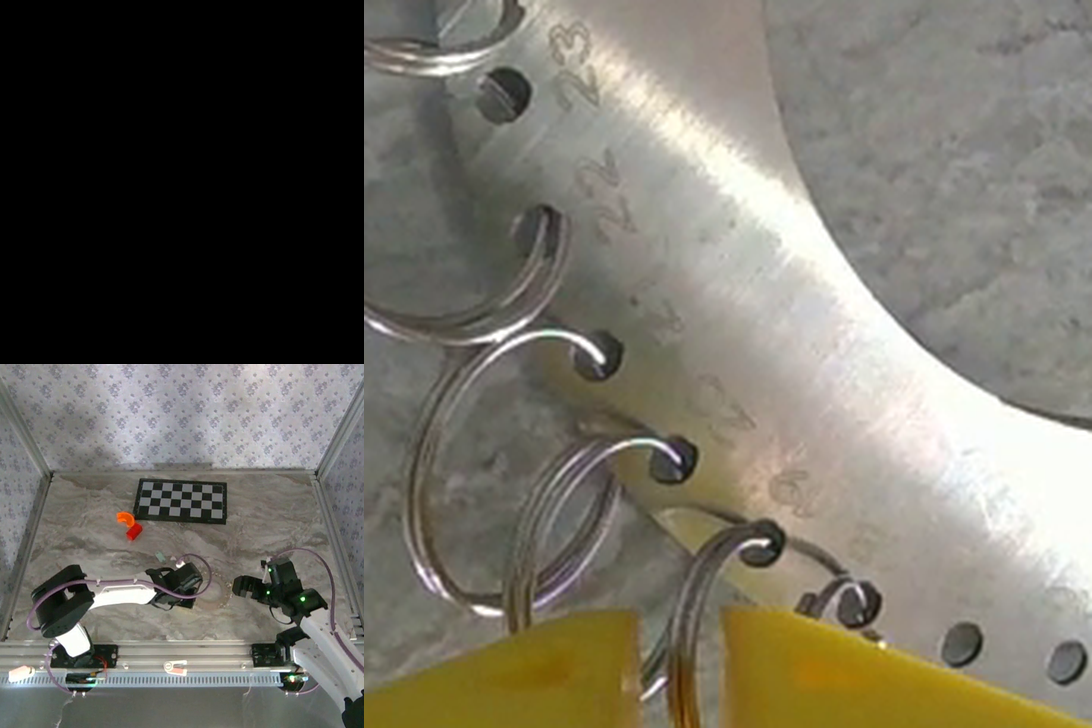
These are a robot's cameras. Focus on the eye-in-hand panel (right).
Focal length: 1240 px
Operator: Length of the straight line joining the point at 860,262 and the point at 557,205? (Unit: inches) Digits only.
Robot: 1.1
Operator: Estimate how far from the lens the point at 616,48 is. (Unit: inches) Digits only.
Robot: 3.9
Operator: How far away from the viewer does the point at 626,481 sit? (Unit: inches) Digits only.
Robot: 4.3
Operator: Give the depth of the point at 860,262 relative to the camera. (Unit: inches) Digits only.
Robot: 4.3
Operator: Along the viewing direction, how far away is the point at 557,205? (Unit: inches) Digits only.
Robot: 4.0
